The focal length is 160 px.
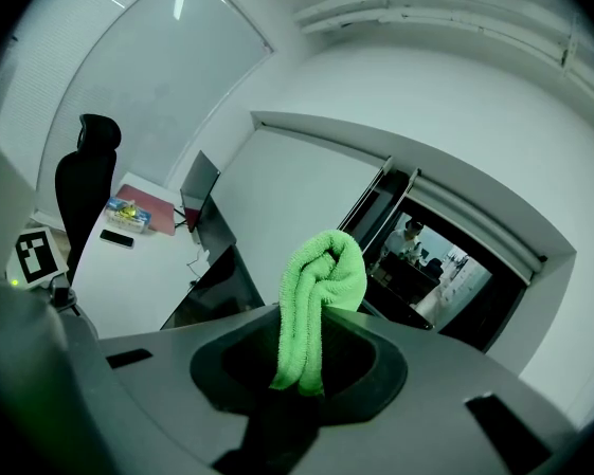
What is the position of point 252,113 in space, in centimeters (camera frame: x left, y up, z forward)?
(42.6, 115.0, 123.6)

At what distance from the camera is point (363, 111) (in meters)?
0.60

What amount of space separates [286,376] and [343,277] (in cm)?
7.0

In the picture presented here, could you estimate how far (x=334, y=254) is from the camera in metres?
0.10

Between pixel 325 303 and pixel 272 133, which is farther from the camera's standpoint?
pixel 272 133

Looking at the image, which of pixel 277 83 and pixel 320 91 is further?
pixel 277 83

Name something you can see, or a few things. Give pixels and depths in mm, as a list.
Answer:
- cloth [320, 300]: 91 mm

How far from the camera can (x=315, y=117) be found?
0.76 meters

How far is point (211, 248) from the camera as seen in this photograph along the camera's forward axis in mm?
853

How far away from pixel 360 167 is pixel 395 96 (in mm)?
408

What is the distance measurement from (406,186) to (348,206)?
1.047 feet

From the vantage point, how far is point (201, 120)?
104.2 cm

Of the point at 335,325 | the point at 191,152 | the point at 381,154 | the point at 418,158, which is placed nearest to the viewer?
the point at 335,325

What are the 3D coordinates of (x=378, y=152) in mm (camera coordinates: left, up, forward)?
(-395, 411, 665)

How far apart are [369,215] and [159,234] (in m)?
1.10

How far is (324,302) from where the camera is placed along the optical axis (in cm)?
9.3

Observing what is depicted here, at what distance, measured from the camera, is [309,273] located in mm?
92

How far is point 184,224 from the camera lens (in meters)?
0.98
